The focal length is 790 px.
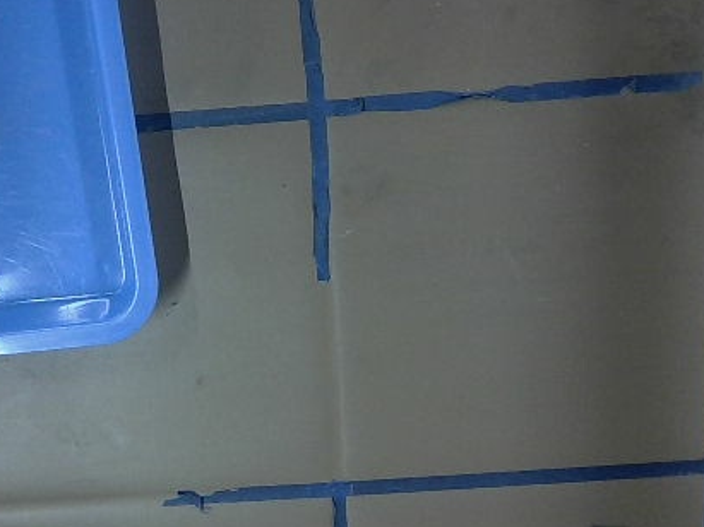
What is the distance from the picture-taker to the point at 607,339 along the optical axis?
0.495m

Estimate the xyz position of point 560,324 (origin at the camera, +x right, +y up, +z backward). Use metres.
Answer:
(0.126, -0.037, -0.491)

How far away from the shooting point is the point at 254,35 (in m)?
0.443

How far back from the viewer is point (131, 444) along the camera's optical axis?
0.491 m

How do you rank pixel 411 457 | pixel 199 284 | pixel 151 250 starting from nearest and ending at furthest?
1. pixel 151 250
2. pixel 199 284
3. pixel 411 457

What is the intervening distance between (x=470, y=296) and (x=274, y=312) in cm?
11.8

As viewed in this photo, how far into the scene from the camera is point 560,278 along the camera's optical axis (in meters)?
0.485

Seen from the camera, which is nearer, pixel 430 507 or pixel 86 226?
pixel 86 226

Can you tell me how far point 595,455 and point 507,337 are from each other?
97 mm

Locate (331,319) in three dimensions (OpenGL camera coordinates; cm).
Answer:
(-1.3, -3.4, -48.2)

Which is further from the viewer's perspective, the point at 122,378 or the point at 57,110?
the point at 122,378

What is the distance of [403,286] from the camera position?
0.480 m

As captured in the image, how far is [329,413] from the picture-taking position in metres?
0.495

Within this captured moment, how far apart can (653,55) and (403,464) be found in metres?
0.284

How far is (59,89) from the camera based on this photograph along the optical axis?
442mm

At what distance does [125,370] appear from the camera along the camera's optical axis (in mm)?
481

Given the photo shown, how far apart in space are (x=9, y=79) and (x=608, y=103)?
343 millimetres

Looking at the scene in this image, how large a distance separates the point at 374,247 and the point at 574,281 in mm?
122

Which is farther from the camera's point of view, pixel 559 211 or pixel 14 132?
pixel 559 211

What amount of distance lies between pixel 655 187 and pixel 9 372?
0.404 meters

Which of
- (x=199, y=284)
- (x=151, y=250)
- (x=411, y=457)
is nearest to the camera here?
(x=151, y=250)

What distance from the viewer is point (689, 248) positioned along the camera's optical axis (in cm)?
48.6

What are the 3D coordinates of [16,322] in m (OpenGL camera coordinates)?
(-0.197, -0.035, -0.451)
